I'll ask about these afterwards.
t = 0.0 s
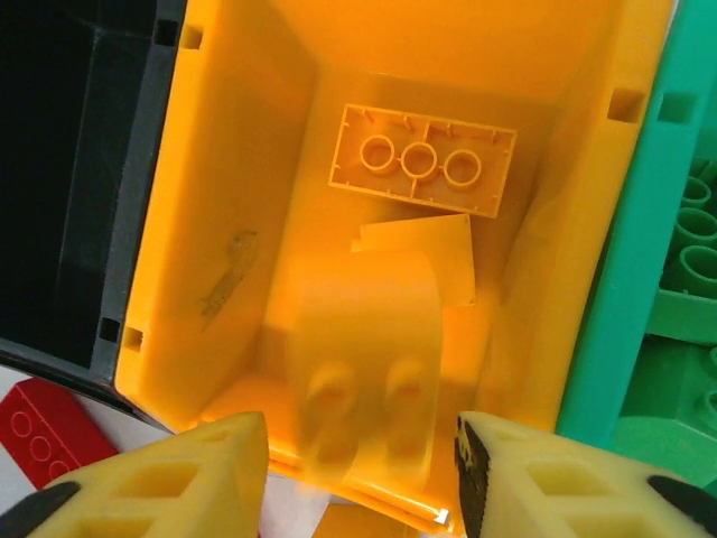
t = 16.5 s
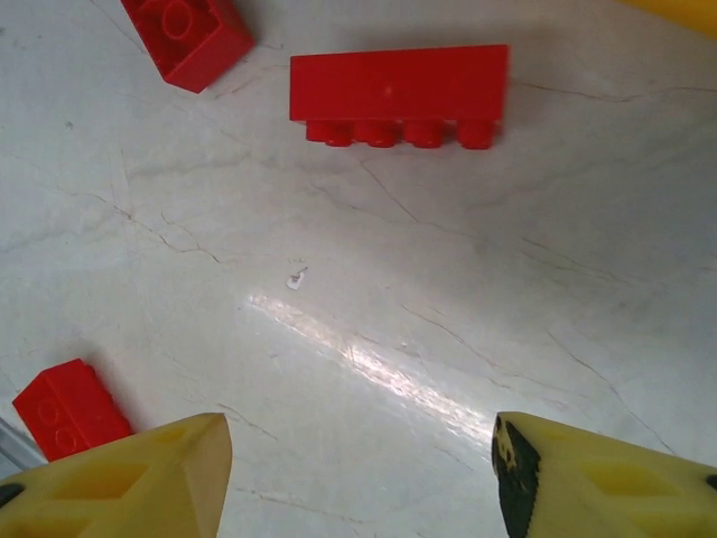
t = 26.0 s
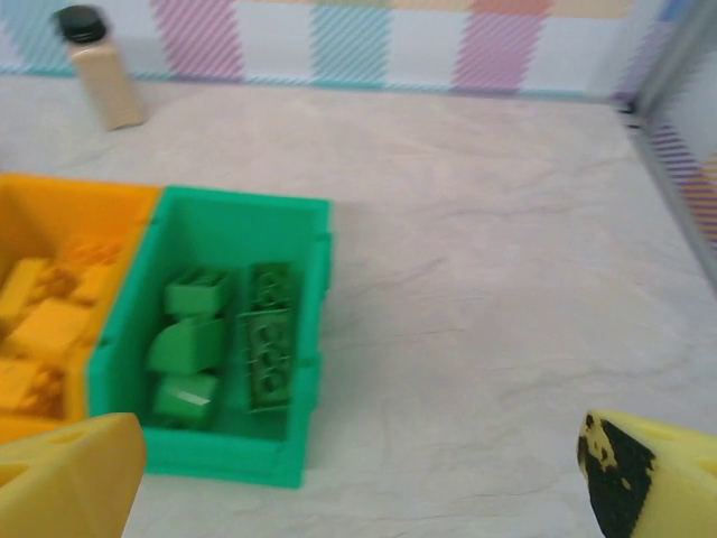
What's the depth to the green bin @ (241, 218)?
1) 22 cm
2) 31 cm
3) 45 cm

2) 31 cm

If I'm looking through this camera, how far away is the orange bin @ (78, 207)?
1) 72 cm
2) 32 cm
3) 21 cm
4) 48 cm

2) 32 cm

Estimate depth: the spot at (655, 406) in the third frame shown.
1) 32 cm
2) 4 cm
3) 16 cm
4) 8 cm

1) 32 cm

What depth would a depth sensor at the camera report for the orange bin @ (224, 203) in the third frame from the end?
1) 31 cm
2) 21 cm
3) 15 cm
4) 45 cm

3) 15 cm

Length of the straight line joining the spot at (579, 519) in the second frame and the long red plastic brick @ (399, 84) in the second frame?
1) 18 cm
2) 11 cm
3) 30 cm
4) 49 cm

2) 11 cm

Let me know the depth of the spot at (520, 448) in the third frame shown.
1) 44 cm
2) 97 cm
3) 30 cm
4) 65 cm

3) 30 cm

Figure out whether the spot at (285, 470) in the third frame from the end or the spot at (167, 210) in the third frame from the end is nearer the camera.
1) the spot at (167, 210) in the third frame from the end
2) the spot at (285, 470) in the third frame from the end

1) the spot at (167, 210) in the third frame from the end

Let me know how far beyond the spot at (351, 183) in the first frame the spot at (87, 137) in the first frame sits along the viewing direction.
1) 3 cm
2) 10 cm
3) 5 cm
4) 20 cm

3) 5 cm

